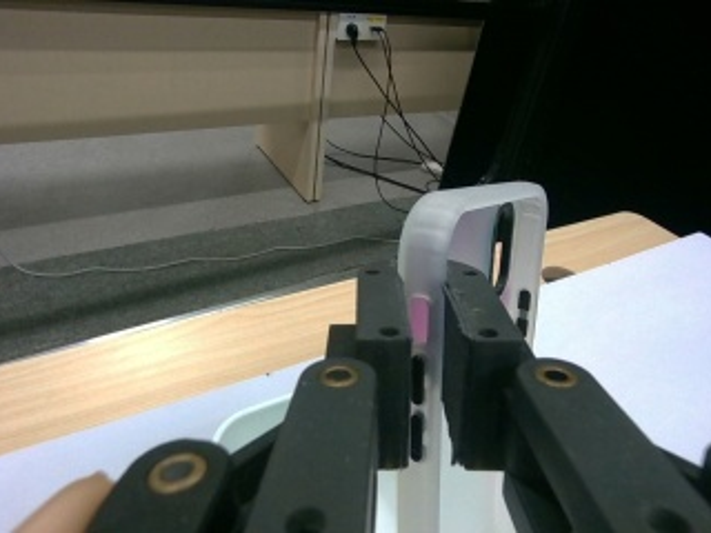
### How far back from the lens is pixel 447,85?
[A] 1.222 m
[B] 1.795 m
[B]

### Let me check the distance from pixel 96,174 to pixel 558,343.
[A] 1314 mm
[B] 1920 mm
[B]

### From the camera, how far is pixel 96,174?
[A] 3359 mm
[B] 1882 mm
[B]

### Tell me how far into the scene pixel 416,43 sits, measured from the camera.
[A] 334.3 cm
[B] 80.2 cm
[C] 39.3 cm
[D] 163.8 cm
[D]

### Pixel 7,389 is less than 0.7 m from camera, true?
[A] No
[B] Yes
[B]

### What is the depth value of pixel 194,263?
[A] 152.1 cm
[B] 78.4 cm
[A]

